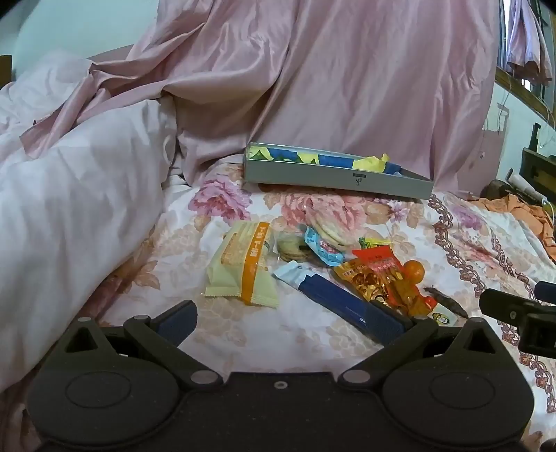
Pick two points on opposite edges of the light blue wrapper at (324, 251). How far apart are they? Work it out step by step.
Actual span ≈ 6.5 cm
Endpoints: (304, 233), (340, 264)
Span in the image = √((340 − 304)² + (264 − 233)²) = 48 px
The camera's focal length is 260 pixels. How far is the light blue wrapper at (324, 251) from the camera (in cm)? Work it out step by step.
Distance = focal length × actual span / span in the image = 260 × 6.5 / 48 = 35.2 cm
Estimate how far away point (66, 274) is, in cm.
16.0
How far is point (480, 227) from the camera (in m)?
0.43
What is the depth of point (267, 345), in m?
0.23
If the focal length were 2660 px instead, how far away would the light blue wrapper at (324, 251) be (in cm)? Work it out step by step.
Distance = focal length × actual span / span in the image = 2660 × 6.5 / 48 = 360.2 cm
